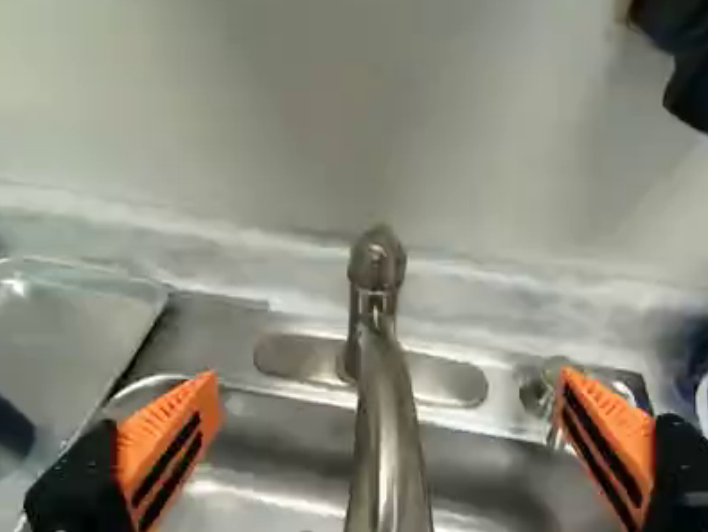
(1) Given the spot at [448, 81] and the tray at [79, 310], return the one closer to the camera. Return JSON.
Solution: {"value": "spot at [448, 81]"}
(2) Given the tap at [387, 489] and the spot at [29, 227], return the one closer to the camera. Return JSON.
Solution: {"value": "tap at [387, 489]"}
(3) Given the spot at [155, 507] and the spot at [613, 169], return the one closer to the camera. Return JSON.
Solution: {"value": "spot at [155, 507]"}
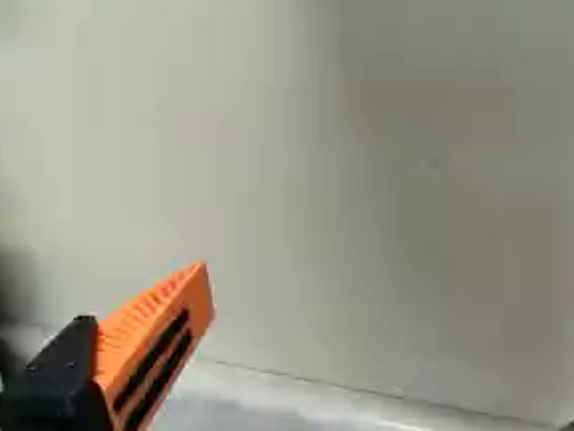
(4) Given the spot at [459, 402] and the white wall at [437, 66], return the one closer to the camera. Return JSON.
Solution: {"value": "white wall at [437, 66]"}
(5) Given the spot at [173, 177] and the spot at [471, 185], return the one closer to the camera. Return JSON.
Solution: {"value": "spot at [471, 185]"}
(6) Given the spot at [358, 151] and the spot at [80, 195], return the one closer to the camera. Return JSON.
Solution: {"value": "spot at [358, 151]"}
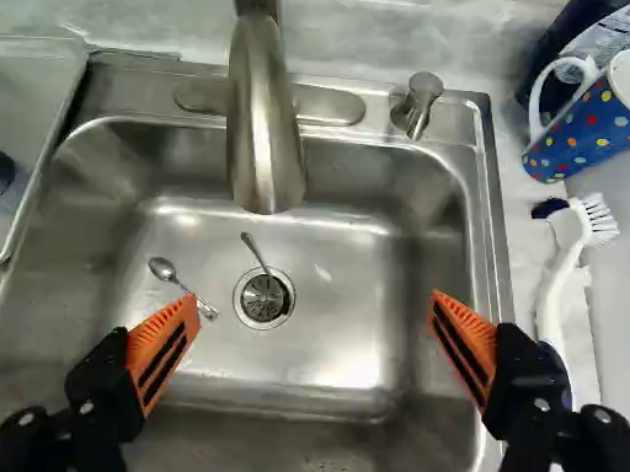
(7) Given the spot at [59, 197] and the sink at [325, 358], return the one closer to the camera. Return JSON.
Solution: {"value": "spot at [59, 197]"}
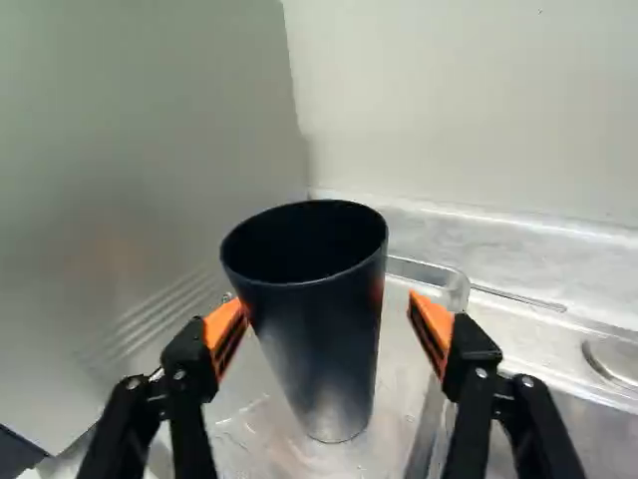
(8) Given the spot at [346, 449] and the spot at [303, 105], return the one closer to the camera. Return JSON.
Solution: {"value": "spot at [346, 449]"}
